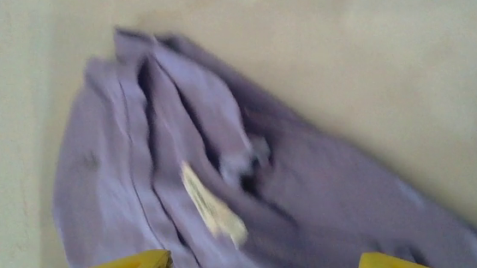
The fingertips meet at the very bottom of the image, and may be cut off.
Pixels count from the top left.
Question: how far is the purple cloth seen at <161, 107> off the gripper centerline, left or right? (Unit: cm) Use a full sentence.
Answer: The lateral offset of the purple cloth seen at <161, 107> from the gripper fingertips is 6.3 cm to the left.

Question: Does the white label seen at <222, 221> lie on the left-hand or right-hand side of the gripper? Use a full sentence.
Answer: To reach the white label seen at <222, 221>, the hand has to go left.

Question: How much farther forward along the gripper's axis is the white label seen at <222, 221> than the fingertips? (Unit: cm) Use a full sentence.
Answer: The along-axis distance from the fingertips to the white label seen at <222, 221> works out to 6.8 cm.

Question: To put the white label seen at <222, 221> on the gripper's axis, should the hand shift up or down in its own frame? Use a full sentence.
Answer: For pointing at the white label seen at <222, 221>, the required vertical shift in the gripper frame is down.

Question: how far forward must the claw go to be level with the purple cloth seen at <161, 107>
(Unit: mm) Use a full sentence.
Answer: Along the gripper's pointing direction, the purple cloth seen at <161, 107> lies ahead of the fingertips by 123 mm.

